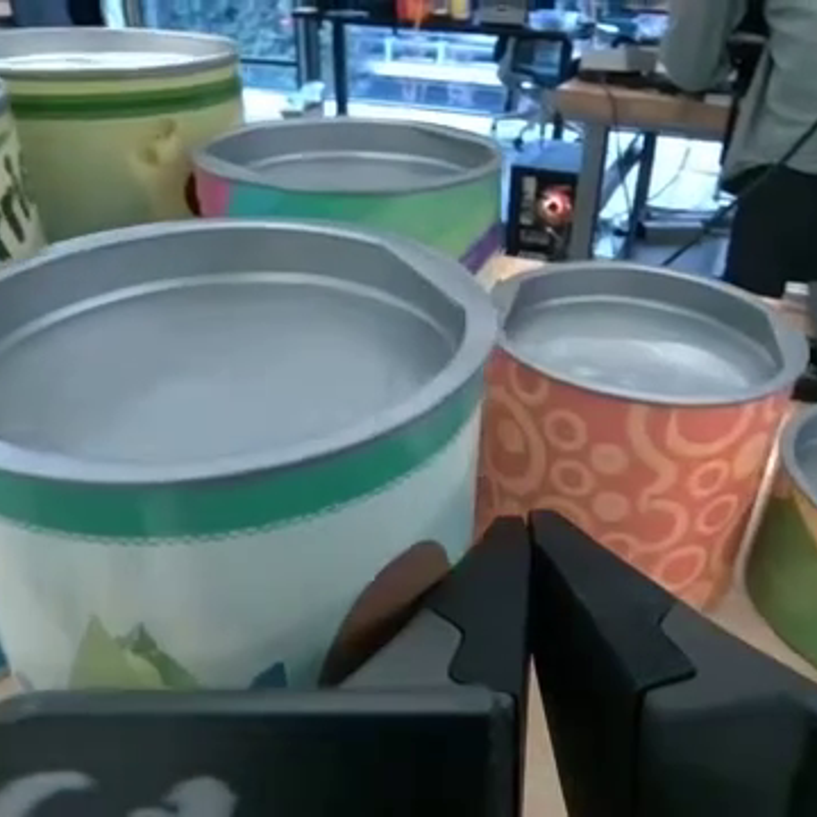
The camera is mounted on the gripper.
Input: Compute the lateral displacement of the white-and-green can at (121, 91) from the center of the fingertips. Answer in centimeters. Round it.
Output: Left by 8 centimeters.
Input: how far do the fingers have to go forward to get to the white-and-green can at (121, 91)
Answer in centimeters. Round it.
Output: 7 centimeters.
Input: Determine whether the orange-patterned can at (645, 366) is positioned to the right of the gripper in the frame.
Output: Yes.
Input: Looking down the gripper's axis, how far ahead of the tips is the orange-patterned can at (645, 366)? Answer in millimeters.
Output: 44 millimeters.
